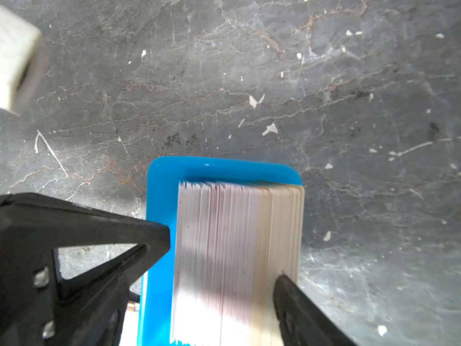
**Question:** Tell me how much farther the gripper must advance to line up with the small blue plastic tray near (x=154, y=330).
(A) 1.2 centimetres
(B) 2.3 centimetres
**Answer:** (A) 1.2 centimetres

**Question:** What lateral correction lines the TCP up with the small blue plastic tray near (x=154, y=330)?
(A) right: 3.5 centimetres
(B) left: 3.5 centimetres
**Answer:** (B) left: 3.5 centimetres

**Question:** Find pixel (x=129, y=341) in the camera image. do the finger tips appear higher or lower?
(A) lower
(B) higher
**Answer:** (B) higher

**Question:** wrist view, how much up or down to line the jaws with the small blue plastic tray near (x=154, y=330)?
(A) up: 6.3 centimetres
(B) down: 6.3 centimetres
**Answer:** (B) down: 6.3 centimetres

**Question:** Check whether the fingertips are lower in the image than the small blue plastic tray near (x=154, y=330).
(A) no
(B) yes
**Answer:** (A) no

